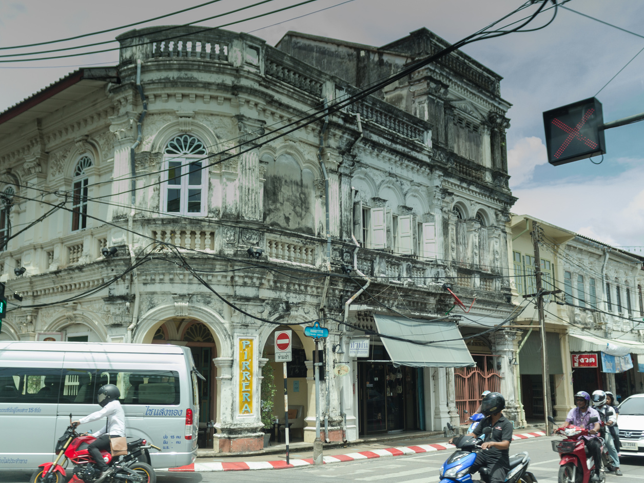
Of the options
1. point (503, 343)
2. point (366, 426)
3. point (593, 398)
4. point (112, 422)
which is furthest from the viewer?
point (503, 343)

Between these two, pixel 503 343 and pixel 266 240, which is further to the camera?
pixel 503 343

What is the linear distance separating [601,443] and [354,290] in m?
9.80

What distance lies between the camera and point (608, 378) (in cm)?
3334

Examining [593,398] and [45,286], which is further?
[45,286]

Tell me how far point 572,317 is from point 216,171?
69.1ft

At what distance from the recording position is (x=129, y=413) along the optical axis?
38.6 ft

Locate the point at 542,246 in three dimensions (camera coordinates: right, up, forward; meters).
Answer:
(10.06, -0.23, 30.40)

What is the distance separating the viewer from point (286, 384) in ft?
50.2

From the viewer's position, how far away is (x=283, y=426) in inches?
735

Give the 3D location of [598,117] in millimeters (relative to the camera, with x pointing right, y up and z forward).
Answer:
(3369, 1515, 8136)

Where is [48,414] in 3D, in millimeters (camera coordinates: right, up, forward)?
(-4666, -2959, 11389)

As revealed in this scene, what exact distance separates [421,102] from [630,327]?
67.4 ft

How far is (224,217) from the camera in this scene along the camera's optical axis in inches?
659

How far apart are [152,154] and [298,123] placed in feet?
14.3

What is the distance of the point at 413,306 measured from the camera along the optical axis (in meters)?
21.8

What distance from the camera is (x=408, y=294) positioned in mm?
21540

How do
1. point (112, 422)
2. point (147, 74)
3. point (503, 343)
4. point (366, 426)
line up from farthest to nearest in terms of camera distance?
point (503, 343)
point (366, 426)
point (147, 74)
point (112, 422)

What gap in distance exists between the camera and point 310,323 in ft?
59.3

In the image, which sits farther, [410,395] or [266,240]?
[410,395]

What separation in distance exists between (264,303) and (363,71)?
12.7 m

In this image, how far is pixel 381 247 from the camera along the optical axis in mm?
20887

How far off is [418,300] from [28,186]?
12.8 m
